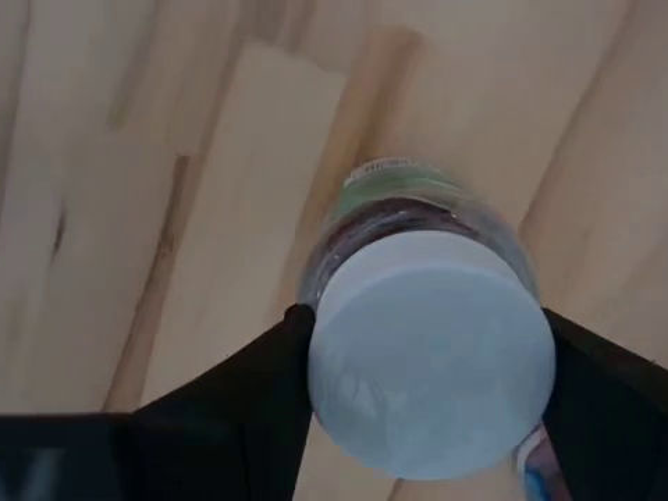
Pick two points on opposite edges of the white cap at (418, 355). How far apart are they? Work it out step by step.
True size: about 4.7 cm
Edges: (309, 355), (554, 355)
Size in the image = 554 - 309 = 245 px
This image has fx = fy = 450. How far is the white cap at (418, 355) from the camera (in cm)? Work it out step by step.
Depth = focal length * true size / size in the image = 450 * 4.7 / 245 = 8.6 cm
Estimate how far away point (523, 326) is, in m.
0.085
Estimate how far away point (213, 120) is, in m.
0.175
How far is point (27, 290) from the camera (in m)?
0.187
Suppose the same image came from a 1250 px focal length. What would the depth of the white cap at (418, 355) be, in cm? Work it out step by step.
Depth = focal length * true size / size in the image = 1250 * 4.7 / 245 = 24.0 cm
